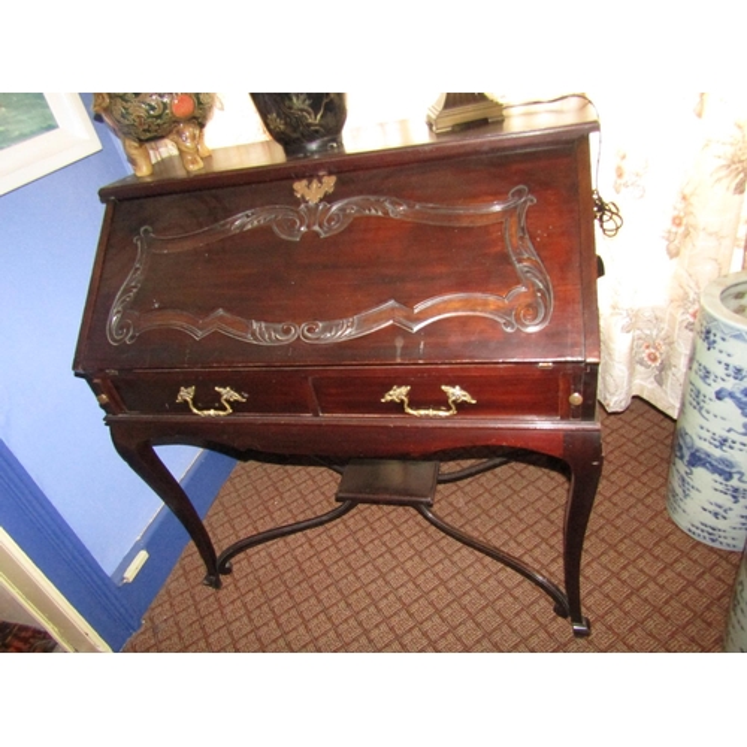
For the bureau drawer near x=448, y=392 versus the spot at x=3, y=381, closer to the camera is the bureau drawer near x=448, y=392.
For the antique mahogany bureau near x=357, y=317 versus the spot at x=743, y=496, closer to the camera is the antique mahogany bureau near x=357, y=317.
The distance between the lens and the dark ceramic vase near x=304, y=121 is 41.5 inches.
